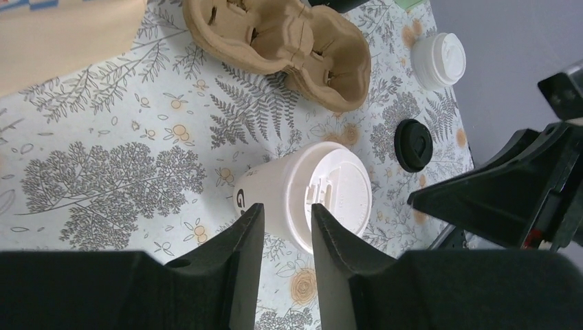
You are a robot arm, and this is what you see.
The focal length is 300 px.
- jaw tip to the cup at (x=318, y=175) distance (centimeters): 6
